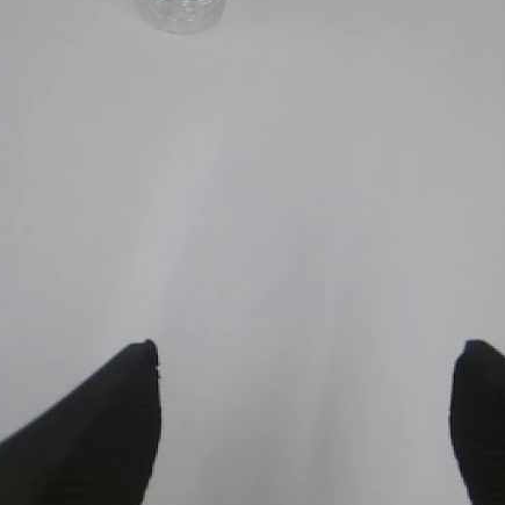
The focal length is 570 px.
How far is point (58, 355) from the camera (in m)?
0.308
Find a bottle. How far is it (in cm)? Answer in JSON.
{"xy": [175, 7], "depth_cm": 39.9}
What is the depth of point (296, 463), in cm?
30.6
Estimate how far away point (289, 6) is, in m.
0.454
